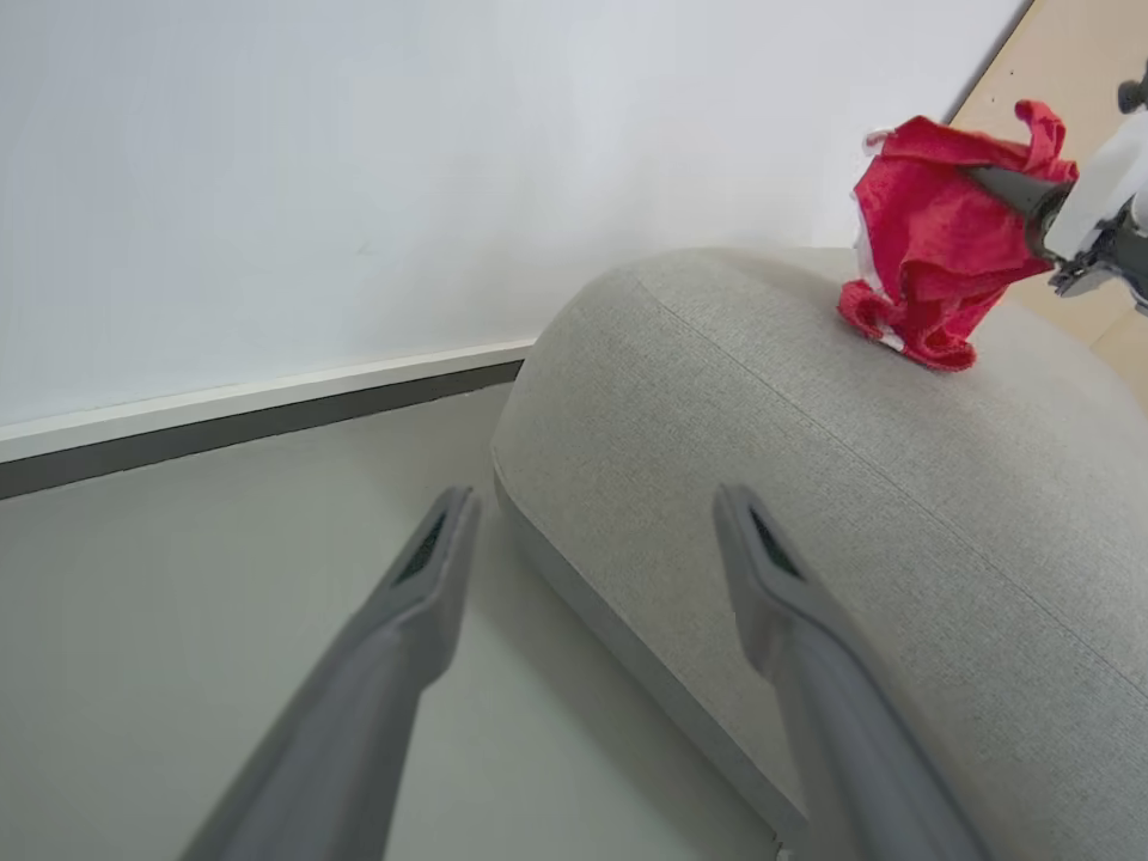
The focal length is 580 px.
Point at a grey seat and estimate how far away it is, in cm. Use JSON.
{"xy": [972, 492], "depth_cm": 36.1}
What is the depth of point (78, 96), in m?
0.327
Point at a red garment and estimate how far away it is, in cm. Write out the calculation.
Position in the image: (946, 231)
Opposite edges: (856, 197), (1026, 247)
Span in pixels = √((1026 - 856)² + (247 - 197)²) = 177 px
Physical span ≈ 11.4 cm
Distance from the camera = focal length × physical span / span in pixels = 580 × 11.4 / 177 = 37.4 cm
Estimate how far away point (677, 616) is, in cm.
42.9
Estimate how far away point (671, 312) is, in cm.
44.6
